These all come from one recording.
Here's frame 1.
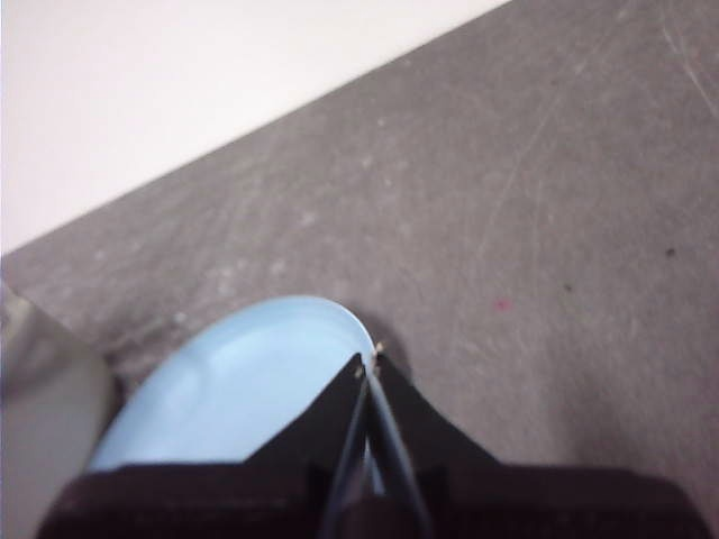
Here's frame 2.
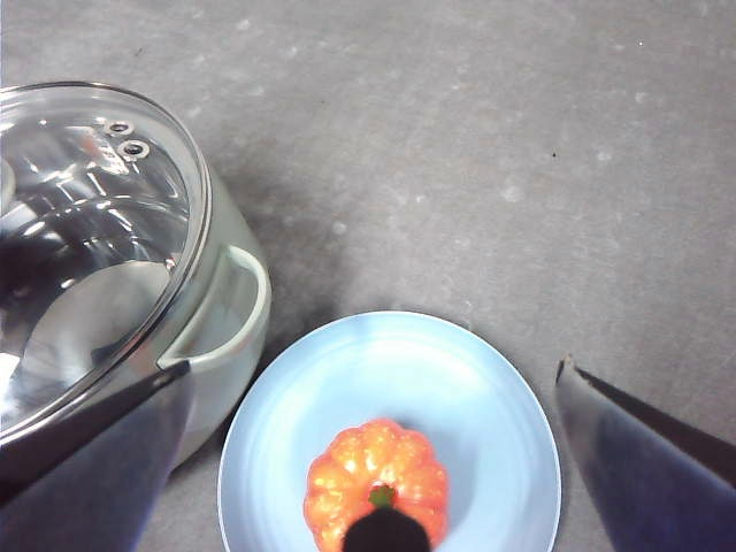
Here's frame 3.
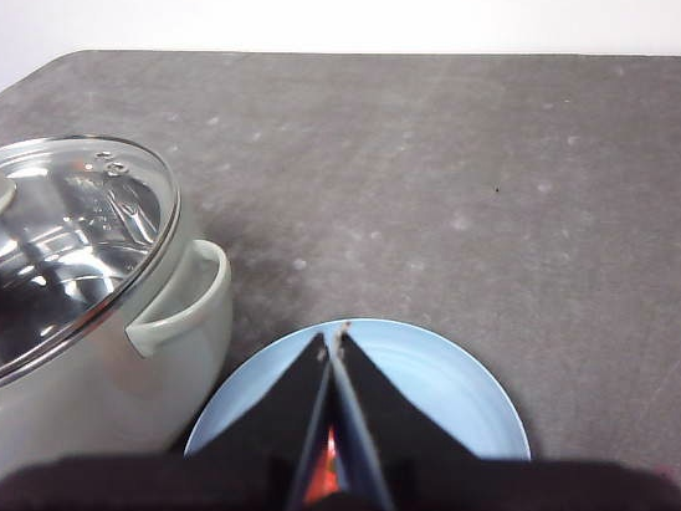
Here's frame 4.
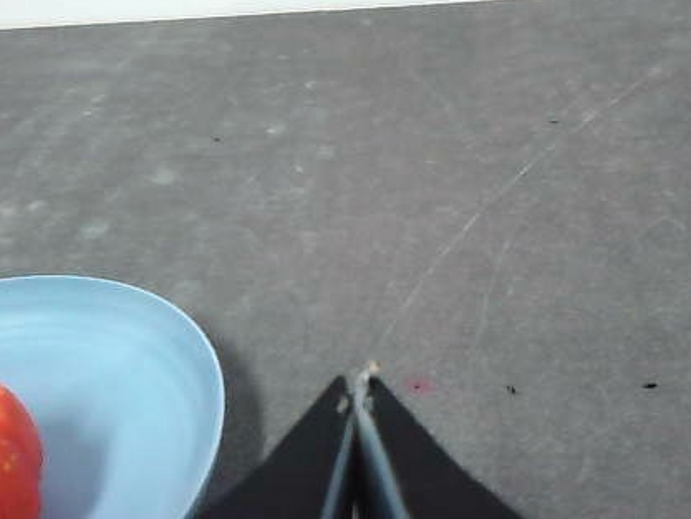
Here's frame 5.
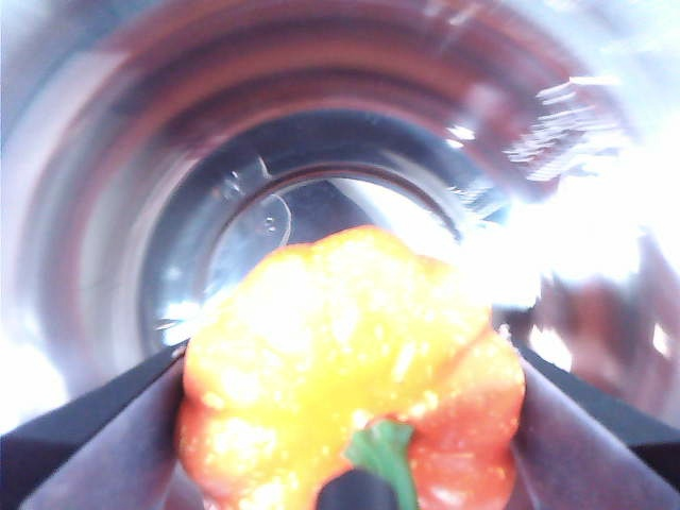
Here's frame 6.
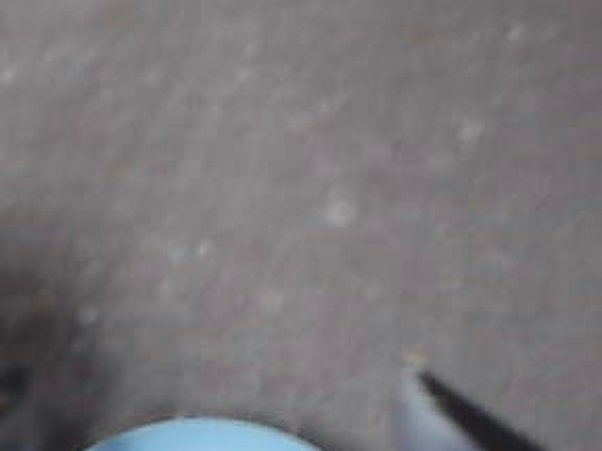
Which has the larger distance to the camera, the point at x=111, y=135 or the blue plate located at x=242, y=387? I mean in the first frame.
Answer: the point at x=111, y=135
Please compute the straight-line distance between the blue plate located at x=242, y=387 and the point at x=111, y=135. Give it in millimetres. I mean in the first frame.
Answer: 623 millimeters
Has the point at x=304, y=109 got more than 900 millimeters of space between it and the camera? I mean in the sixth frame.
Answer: no
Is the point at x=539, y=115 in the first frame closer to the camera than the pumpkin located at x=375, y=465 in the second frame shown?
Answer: no
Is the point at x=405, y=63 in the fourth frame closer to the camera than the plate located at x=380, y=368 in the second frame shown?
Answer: no
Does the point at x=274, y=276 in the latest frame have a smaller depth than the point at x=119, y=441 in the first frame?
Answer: no
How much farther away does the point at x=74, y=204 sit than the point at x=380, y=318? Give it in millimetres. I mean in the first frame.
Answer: 543 millimeters
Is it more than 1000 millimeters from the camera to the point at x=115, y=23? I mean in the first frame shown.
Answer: no
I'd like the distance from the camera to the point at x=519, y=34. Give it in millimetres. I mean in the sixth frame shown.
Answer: 564 millimeters
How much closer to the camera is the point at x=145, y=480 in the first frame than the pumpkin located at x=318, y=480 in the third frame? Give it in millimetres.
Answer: 50 millimeters
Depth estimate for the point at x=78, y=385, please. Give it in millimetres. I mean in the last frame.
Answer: 469 millimeters
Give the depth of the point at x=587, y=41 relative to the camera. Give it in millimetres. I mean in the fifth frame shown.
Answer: 144 millimeters
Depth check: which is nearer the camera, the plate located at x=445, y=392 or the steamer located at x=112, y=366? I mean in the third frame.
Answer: the steamer
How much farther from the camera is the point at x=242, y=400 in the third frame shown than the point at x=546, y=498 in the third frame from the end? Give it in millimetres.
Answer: 124 millimeters
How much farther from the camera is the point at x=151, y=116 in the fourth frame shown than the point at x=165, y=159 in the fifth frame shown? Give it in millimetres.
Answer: 367 millimeters
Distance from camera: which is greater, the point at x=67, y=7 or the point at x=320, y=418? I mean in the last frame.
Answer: the point at x=67, y=7
